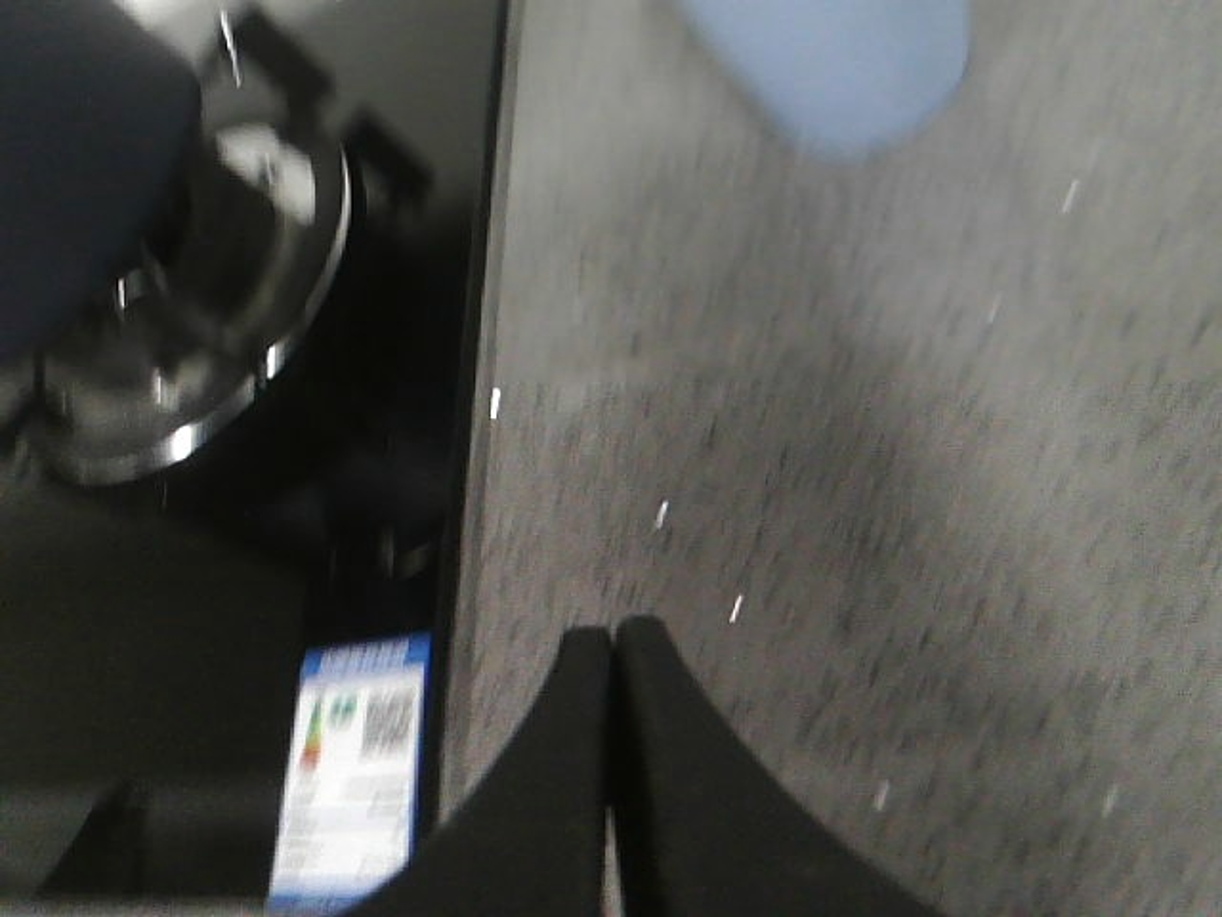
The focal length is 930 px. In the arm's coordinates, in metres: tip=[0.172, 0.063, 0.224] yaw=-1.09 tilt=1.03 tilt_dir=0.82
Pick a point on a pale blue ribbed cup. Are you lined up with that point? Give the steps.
Pale blue ribbed cup: pixel (850, 75)
Spot straight below the gripper: (859, 820)
Gap right in the image ~ 0.039 m
Gap up in the image ~ 0.162 m
Image right, in the arm's axes = (cos(yaw), sin(yaw)) = (cos(-1.09), sin(-1.09)) = (0.462, -0.887)
Image up, in the arm's axes = (-sin(yaw), cos(yaw)) = (0.887, 0.462)
Move = gap right * image right + gap up * image up = 0.039 * (0.462, -0.887) + 0.162 * (0.887, 0.462) = (0.162, 0.040) m
Target = tip + move = (0.172, 0.063) + (0.162, 0.040) = (0.334, 0.103) m
Distance to move = sqrt(0.162**2 + 0.040**2) = 0.167 m
Lined up (within 0.02 m)? 0.167 >= 0.02, so no
